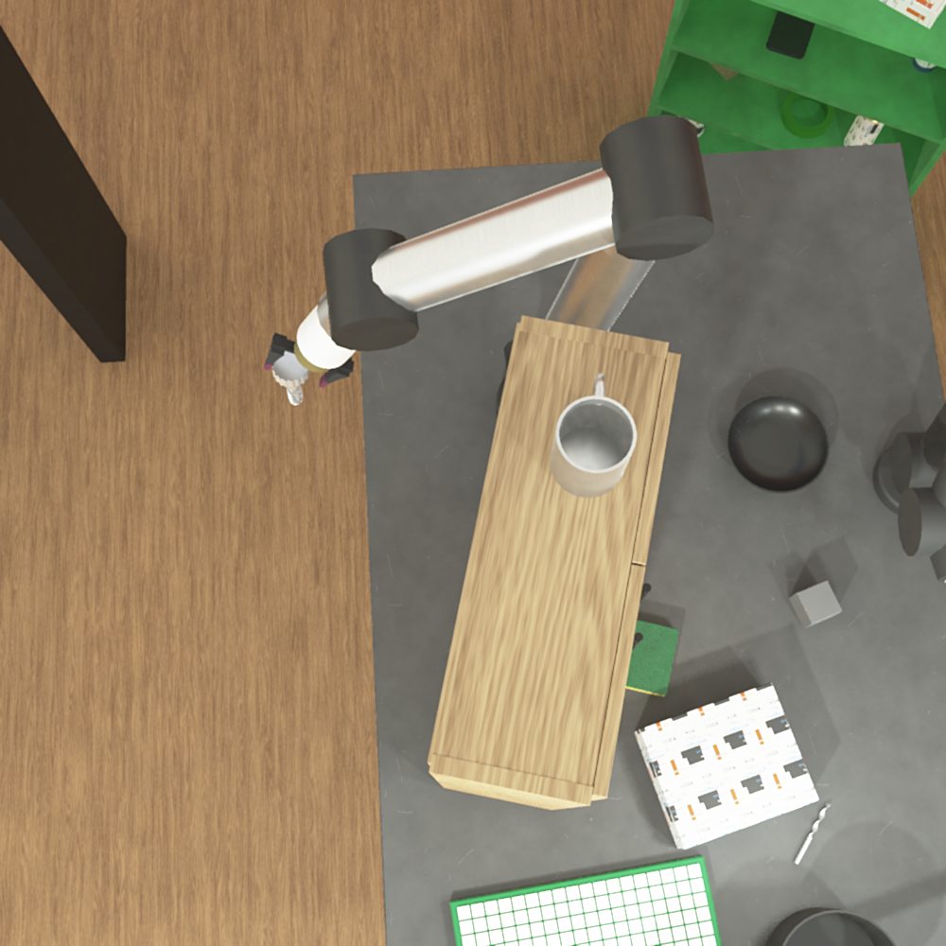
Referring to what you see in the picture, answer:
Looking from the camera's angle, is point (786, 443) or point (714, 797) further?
point (786, 443)

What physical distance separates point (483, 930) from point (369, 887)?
3.005 feet

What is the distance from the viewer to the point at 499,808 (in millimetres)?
1793

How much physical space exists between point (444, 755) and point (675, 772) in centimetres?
63.3

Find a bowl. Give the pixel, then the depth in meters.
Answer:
(778, 444), 1.930 meters

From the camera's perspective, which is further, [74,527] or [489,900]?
[74,527]

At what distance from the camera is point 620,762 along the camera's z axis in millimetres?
1809

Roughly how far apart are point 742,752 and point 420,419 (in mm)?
679

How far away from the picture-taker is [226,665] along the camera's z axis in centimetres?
271.2

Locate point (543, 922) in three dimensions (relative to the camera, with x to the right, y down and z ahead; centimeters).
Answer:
(9.7, 61.7, 174.0)

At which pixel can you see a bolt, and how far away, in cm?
(290, 376), 165.1 cm

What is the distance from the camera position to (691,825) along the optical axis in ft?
5.656

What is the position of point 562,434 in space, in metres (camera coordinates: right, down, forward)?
(0.090, -0.038, 1.272)

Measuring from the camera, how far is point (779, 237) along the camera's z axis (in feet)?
6.642

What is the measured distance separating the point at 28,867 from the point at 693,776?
1.541 meters

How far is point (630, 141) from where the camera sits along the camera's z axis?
1260mm

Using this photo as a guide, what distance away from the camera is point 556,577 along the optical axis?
1253mm

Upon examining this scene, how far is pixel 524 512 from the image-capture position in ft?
4.167
